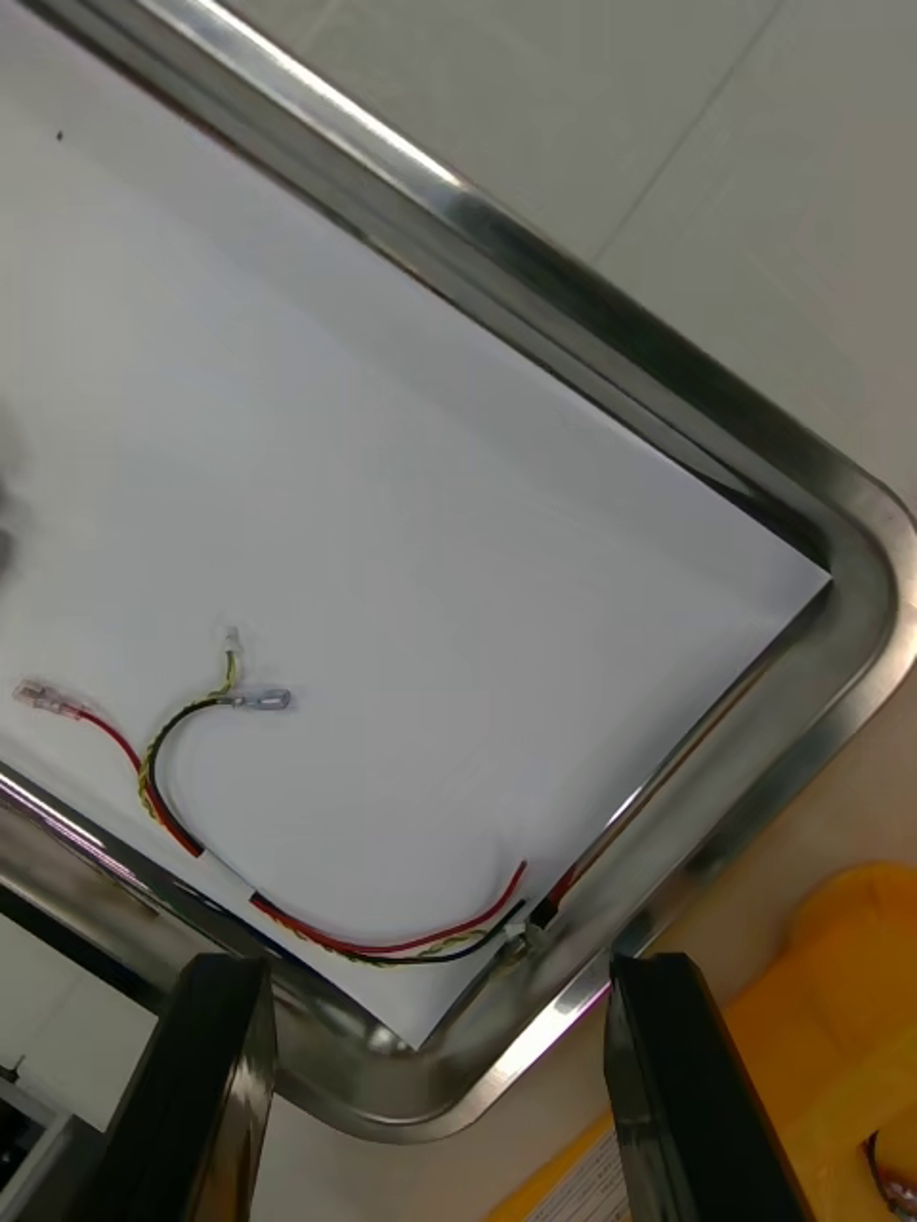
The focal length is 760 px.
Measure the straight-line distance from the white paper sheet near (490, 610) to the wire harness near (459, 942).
11.8 cm
